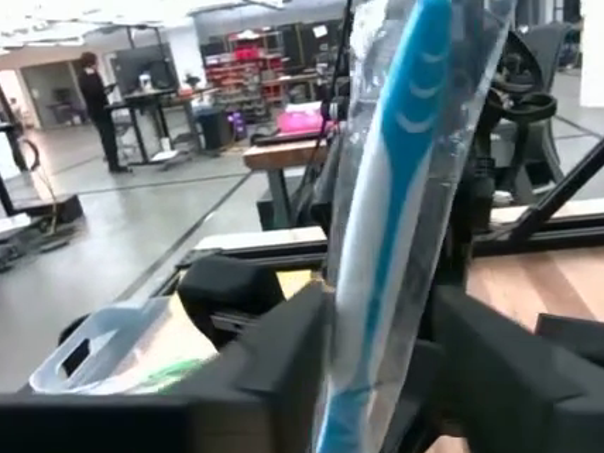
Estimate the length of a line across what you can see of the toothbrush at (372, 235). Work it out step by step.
Actual size ≈ 1.5 cm
Edges: (347, 231), (411, 243)
Size in the image = √((411 - 347)² + (243 - 231)²) = 65 px
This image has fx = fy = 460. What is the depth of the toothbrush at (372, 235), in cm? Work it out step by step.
Depth = focal length × actual size / size in the image = 460 × 1.5 / 65 = 10.6 cm
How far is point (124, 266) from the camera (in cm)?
343.6
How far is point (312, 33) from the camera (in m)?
5.451
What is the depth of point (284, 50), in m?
5.553
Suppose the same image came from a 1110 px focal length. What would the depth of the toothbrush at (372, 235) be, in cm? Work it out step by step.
Depth = focal length × actual size / size in the image = 1110 × 1.5 / 65 = 25.6 cm
